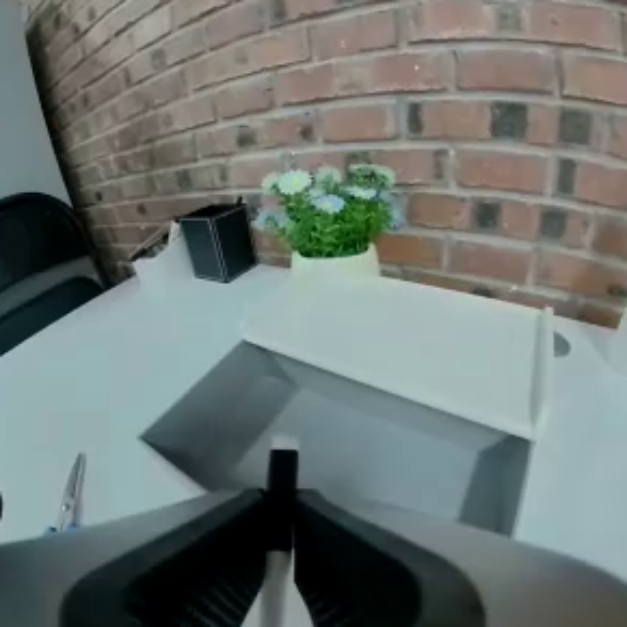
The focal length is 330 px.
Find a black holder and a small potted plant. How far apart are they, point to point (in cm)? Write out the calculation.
Black holder: pixel (219, 232), depth ≈ 51.0 cm
Small potted plant: pixel (329, 212), depth ≈ 35.3 cm
Gap in the image plane ≈ 16.0 cm
Depth gap = 51.0 − 35.3 = 15.7 cm
Distance = √(gap in the image plane² + depth gap²) = √(16.0² + 15.7²) = 22.4 cm
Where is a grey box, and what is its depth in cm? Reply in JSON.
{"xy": [372, 444], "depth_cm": 24.6}
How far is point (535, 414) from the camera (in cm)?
16.6
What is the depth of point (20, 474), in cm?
26.1
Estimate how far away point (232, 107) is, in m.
0.459
